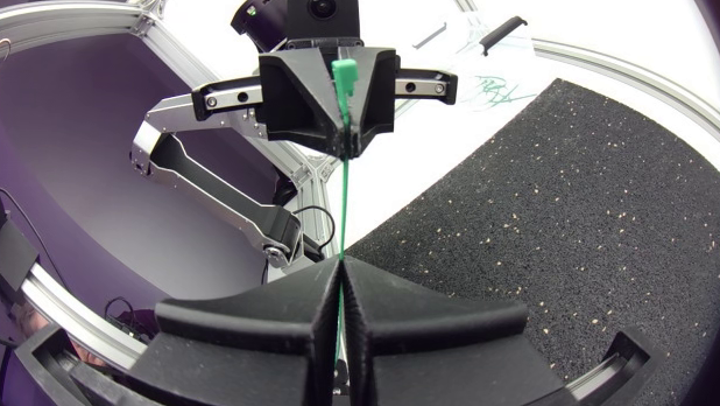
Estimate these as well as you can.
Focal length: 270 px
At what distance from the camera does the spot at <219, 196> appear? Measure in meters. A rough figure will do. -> 0.37 m
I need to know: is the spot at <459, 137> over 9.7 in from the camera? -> yes
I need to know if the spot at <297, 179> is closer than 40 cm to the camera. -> no
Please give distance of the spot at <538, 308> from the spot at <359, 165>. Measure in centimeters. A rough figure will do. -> 57 cm
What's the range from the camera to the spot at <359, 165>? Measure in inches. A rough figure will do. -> 28 in
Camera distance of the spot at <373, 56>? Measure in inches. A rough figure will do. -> 4 in
